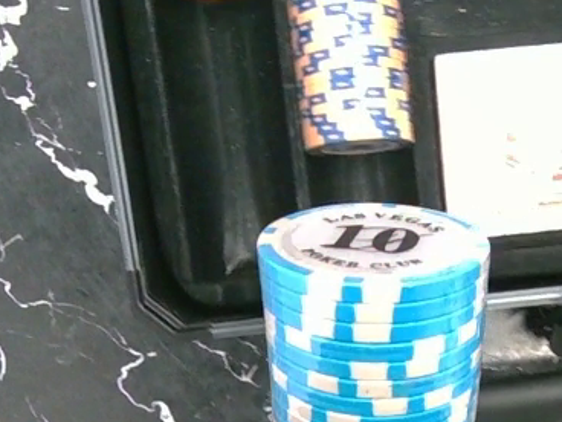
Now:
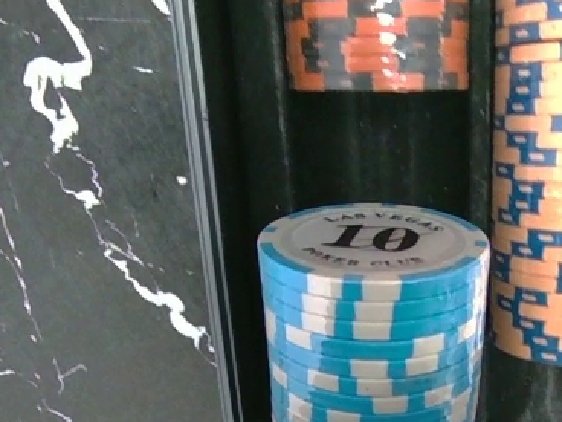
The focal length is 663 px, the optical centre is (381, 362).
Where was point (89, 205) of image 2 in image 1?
[25, 107]
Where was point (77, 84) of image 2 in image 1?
[16, 21]
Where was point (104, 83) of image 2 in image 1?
[35, 19]
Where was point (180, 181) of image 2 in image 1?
[90, 84]
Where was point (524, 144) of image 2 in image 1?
[299, 0]
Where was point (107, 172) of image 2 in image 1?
[38, 82]
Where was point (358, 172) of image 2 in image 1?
[210, 60]
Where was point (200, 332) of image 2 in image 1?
[109, 200]
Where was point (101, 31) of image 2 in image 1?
out of view
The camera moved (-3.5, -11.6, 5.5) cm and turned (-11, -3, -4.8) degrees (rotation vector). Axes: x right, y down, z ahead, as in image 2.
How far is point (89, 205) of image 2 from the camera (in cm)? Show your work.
Same point in image 1: (25, 107)
Lens distortion: too large to triangulate
Estimated depth ~ 18.7 cm
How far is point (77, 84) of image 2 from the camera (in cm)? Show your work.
Same point in image 1: (16, 21)
Lens distortion: too large to triangulate
Estimated depth ~ 17.5 cm
